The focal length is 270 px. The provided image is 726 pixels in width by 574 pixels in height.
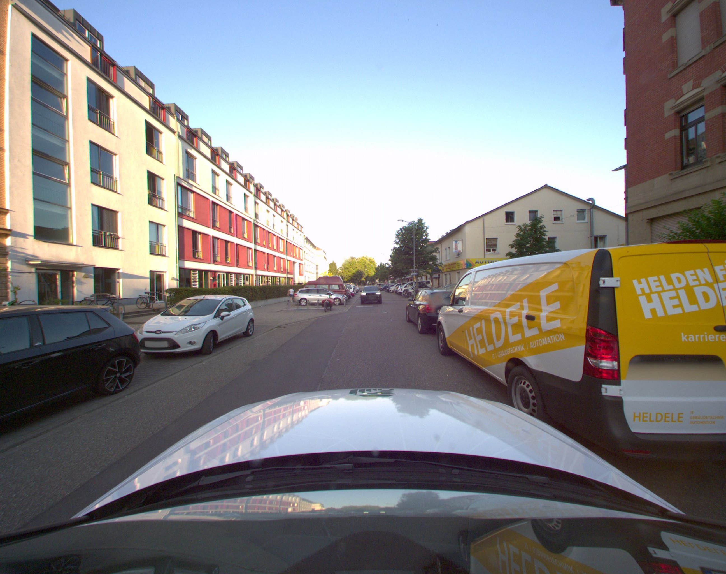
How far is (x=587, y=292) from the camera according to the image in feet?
6.93

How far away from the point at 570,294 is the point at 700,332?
0.84 m

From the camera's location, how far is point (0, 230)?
11.4 m

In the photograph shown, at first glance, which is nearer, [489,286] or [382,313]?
[489,286]

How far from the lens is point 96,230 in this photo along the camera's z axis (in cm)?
1571

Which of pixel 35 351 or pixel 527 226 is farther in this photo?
pixel 527 226

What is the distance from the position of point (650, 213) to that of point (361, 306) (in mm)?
15673

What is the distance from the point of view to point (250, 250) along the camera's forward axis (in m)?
36.4

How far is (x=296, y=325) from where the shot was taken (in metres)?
11.9

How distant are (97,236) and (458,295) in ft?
67.6

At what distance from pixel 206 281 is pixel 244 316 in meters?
21.1

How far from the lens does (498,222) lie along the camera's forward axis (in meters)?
29.8

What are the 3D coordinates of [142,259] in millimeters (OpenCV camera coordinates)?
(-15530, -1750, 18696)

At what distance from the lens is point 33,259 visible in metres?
12.6

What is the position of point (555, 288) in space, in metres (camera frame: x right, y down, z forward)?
(1.72, 0.03, 2.50)

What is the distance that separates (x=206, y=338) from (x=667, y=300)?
26.5 feet

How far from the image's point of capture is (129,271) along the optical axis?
17.7 meters

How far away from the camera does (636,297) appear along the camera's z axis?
82.3 inches

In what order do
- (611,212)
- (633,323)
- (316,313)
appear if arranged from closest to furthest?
(633,323)
(316,313)
(611,212)

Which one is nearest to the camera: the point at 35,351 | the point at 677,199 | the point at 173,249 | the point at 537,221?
the point at 35,351

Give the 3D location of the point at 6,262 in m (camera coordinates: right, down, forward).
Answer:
(-15.62, -0.99, 11.71)

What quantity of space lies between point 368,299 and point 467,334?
18.2m

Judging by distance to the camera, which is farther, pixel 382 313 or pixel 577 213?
pixel 577 213
